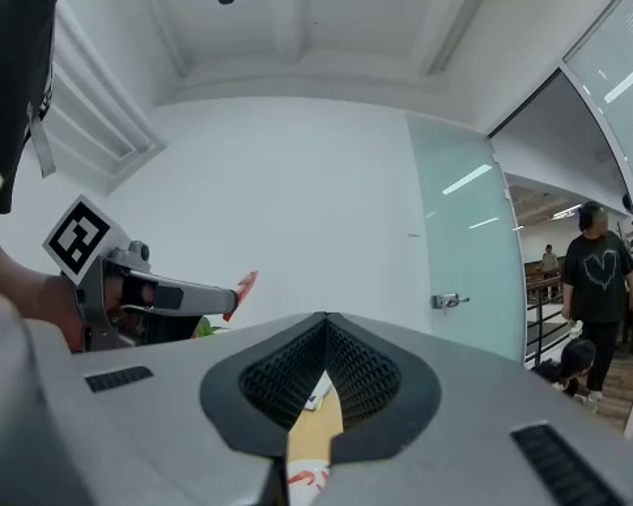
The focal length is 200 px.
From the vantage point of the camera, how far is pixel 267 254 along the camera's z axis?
1.106 meters

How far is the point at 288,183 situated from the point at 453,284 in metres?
1.179

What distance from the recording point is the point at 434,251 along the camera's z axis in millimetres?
1070

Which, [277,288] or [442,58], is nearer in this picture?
[277,288]

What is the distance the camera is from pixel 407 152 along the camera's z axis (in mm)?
1206

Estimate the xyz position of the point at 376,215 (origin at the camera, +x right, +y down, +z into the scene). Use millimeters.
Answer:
(359, -225, 1143)

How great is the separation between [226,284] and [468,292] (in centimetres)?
142.9

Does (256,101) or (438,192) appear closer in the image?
(438,192)

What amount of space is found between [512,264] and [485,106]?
1415 mm

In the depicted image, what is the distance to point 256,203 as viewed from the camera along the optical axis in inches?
44.98

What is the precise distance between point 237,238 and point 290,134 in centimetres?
79.2

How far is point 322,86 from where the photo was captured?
1.495 meters

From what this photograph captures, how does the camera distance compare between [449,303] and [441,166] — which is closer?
[449,303]

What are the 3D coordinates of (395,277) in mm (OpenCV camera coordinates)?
(452, 152, 1096)

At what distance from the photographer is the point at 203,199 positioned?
114.3 cm

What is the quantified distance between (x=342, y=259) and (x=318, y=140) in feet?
2.675

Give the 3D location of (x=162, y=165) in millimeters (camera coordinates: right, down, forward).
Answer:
(-1144, -593, 1172)

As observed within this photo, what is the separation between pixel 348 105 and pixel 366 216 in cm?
93.3

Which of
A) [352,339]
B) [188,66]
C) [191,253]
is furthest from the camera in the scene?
[188,66]

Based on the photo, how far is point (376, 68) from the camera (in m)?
1.486

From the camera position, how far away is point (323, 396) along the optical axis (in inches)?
24.99

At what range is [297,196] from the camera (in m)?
1.150

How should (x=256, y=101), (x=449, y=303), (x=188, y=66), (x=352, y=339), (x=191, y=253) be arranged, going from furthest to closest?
(x=188, y=66)
(x=256, y=101)
(x=191, y=253)
(x=449, y=303)
(x=352, y=339)
